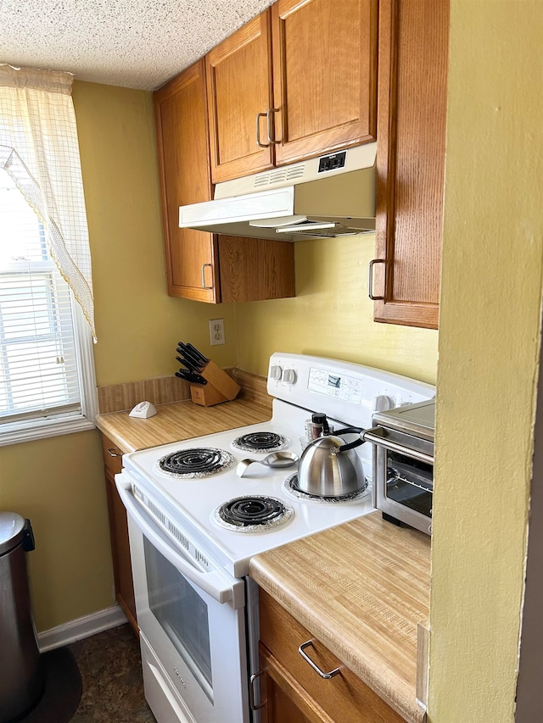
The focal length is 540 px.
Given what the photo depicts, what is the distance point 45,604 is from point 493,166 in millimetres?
2432

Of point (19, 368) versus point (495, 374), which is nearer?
point (495, 374)

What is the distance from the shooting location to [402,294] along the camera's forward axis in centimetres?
126

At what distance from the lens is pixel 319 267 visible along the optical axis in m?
2.00

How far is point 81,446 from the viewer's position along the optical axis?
2.27 meters

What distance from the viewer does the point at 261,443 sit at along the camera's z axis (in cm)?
188

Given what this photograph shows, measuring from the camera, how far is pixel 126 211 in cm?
227

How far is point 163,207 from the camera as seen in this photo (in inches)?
91.7

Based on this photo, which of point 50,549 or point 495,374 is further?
point 50,549

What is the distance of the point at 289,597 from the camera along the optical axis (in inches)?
41.3

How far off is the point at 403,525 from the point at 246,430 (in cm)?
87

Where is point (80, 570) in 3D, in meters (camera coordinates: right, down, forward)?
(-0.83, 0.91, 2.33)

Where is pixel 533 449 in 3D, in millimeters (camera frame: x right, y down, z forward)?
(259, 87, 532)

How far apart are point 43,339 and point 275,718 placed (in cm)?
159

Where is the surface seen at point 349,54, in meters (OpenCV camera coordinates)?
(0.19, -0.73, 1.27)

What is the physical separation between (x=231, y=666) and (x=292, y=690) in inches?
7.3

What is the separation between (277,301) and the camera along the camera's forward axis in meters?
2.26

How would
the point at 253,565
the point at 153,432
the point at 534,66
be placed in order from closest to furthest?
the point at 534,66, the point at 253,565, the point at 153,432

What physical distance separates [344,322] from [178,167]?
3.02ft

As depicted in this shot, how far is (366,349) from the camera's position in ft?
6.01

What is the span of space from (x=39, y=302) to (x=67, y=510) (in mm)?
880

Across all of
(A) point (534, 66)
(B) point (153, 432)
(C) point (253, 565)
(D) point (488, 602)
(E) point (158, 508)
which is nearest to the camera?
(A) point (534, 66)

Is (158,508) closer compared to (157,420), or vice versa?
(158,508)
